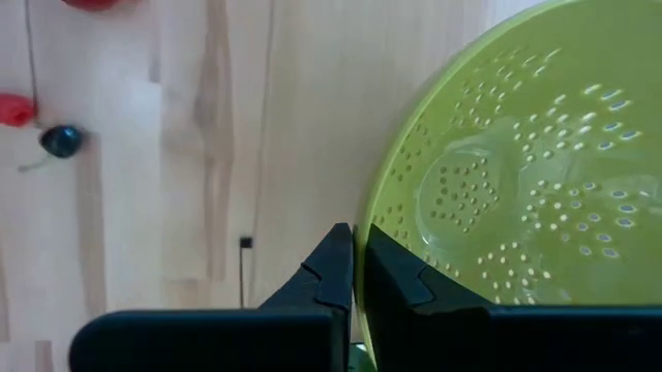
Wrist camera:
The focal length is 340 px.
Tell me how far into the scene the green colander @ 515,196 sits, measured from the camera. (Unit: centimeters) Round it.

Roughly 15 cm

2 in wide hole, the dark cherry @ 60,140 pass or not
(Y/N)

Y

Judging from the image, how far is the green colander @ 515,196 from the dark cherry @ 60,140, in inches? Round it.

Roughly 12 in

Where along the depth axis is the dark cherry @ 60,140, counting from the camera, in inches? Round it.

Roughly 10 in

